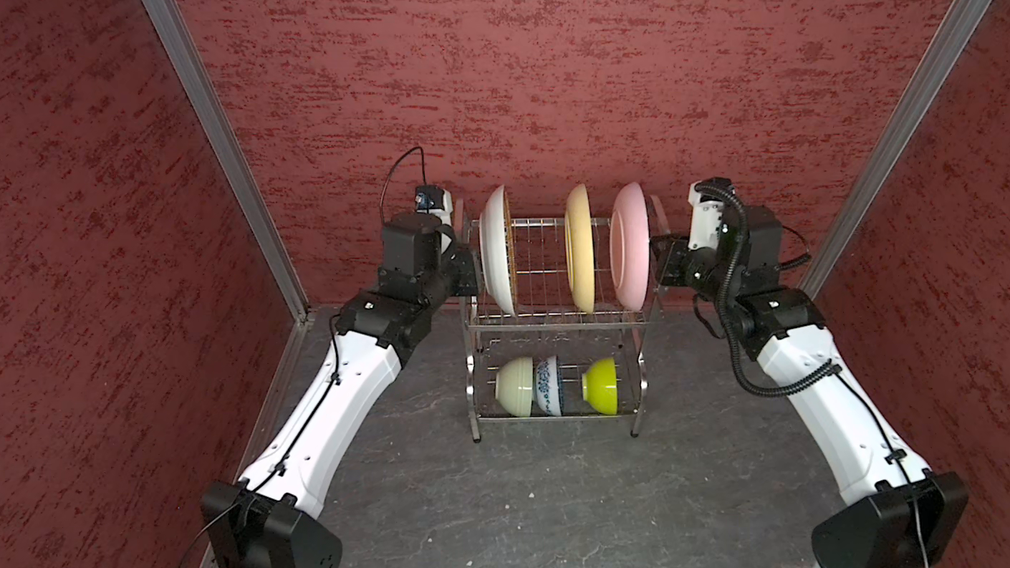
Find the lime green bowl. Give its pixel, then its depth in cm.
(600, 382), 93.5 cm
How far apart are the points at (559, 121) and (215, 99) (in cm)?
58.7
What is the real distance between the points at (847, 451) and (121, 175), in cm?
95.4
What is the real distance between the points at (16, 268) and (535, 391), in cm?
70.4
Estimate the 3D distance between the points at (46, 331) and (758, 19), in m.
1.050
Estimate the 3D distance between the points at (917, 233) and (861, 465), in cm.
64.6
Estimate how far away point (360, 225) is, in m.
1.091
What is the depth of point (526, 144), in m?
0.940
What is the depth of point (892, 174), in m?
0.956
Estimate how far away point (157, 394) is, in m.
0.788
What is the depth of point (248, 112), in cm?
91.1
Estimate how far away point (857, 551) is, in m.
0.470
